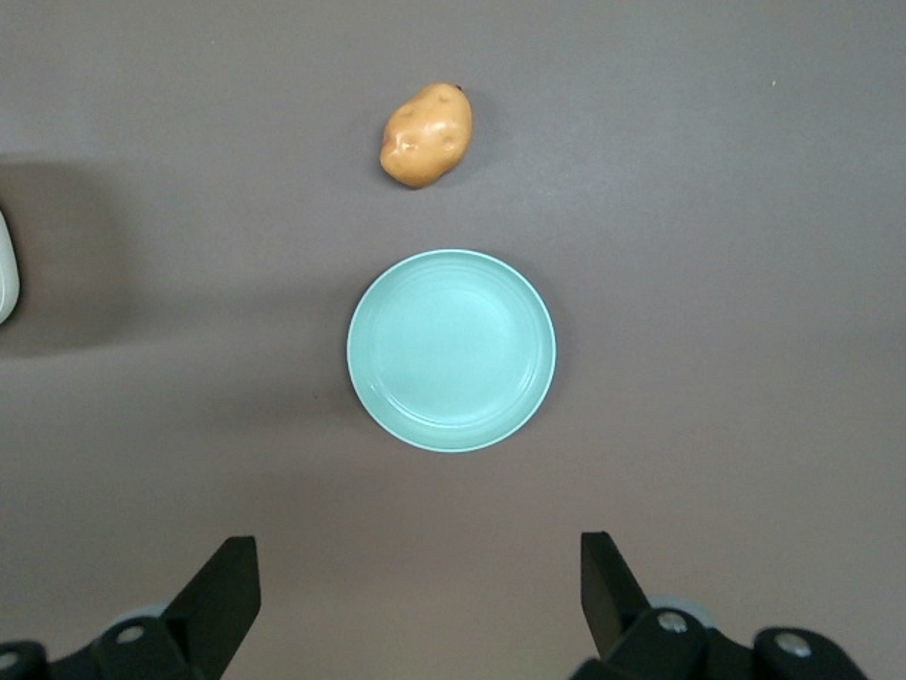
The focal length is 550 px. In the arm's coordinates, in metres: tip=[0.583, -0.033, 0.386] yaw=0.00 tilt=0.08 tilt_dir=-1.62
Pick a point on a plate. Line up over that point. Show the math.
Plate: pixel (453, 352)
Where the gripper would land: (452, 313)
Error right in the picture: about 0.000 m
Error up in the picture: about -0.037 m
Picture right, in the arm's axes = (cos(yaw), sin(yaw)) = (cos(0.00), sin(0.00)) = (1.000, 0.000)
Picture up, in the arm's axes = (-sin(yaw), cos(yaw)) = (0.000, 1.000)
Move = error right * picture right + error up * picture up = 0.000 * (1.000, 0.000) + (-0.037) * (0.000, 1.000) = (0.000, -0.037) m
Goal = tip + move = (0.583, -0.033) + (0.000, -0.037) = (0.583, -0.070) m
Distance to move = sqrt(0.000^2 + (-0.037)^2) = 0.037 m
Lined up before the move (within 0.02 m)? 0.037 >= 0.02, so no
